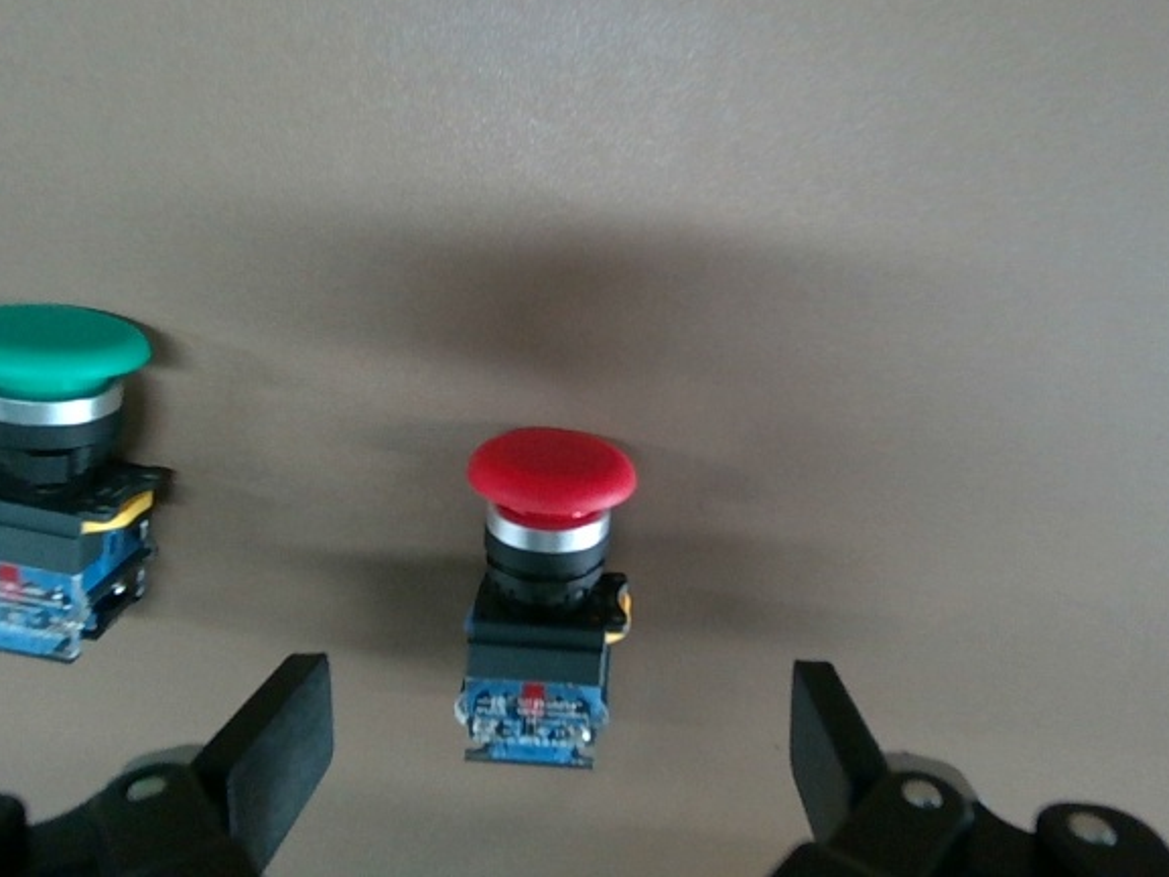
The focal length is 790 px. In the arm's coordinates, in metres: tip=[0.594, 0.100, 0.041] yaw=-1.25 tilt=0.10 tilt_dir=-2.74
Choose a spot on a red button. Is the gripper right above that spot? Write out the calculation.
Red button: pixel (551, 512)
Going straight down, the gripper lands at: (572, 632)
Gap right in the image ~ -0.004 m
Gap up in the image ~ 0.034 m
Image right, in the arm's axes = (cos(yaw), sin(yaw)) = (cos(-1.25), sin(-1.25)) = (0.315, -0.949)
Image up, in the arm's axes = (-sin(yaw), cos(yaw)) = (0.949, 0.315)
Move = gap right * image right + gap up * image up = -0.004 * (0.315, -0.949) + 0.034 * (0.949, 0.315) = (0.031, 0.015) m
Target = tip + move = (0.594, 0.100) + (0.031, 0.015) = (0.625, 0.115) m
Distance to move = sqrt(0.031**2 + 0.015**2) = 0.034 m
Lined up (within 0.02 m)? 0.034 >= 0.02, so no
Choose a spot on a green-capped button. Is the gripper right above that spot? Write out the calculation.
Green-capped button: pixel (49, 360)
Going straight down, the gripper lands at: (572, 632)
Gap right in the image ~ -0.106 m
Gap up in the image ~ 0.067 m
Image right, in the arm's axes = (cos(yaw), sin(yaw)) = (cos(-1.25), sin(-1.25)) = (0.315, -0.949)
Image up, in the arm's axes = (-sin(yaw), cos(yaw)) = (0.949, 0.315)
Move = gap right * image right + gap up * image up = -0.106 * (0.315, -0.949) + 0.067 * (0.949, 0.315) = (0.030, 0.122) m
Target = tip + move = (0.594, 0.100) + (0.030, 0.122) = (0.624, 0.222) m
Distance to move = sqrt(0.030**2 + 0.122**2) = 0.126 m
Lined up (within 0.02 m)? 0.126 >= 0.02, so no
